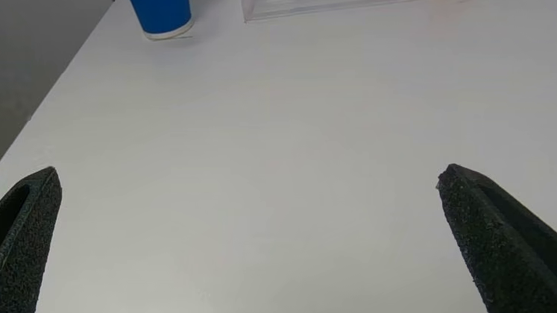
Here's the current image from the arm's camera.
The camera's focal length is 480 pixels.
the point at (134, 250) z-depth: 30 centimetres
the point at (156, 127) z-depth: 41 centimetres
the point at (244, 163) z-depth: 36 centimetres
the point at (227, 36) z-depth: 53 centimetres
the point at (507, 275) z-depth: 10 centimetres
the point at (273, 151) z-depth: 36 centimetres
